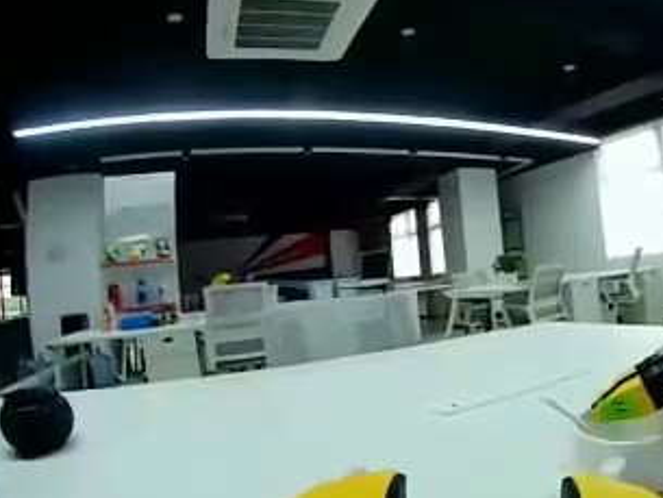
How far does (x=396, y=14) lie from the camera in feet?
8.75

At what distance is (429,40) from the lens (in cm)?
299.2

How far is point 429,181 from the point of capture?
20.132 feet

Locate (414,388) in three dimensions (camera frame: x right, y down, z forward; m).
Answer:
(0.138, 0.243, 0.770)

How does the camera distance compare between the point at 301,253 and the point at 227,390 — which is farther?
the point at 301,253

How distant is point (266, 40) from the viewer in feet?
8.72

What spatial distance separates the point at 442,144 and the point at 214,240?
9.913ft

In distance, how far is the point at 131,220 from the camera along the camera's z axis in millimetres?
3889

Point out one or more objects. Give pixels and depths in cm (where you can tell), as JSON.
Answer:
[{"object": "white cup", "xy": [653, 440]}, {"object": "white table", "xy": [174, 475], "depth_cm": 47.1}]

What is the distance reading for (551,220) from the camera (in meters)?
5.91

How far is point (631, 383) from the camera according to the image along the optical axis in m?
0.26

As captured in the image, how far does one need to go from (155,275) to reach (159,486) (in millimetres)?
3669

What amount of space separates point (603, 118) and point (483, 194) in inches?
75.05

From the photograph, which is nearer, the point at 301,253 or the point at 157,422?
the point at 157,422

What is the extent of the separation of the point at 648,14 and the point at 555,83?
1322mm

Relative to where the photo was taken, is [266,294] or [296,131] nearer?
[266,294]

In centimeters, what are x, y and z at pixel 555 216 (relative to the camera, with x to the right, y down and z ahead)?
(308.9, -47.9, 584.6)

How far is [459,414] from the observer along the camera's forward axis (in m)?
0.59
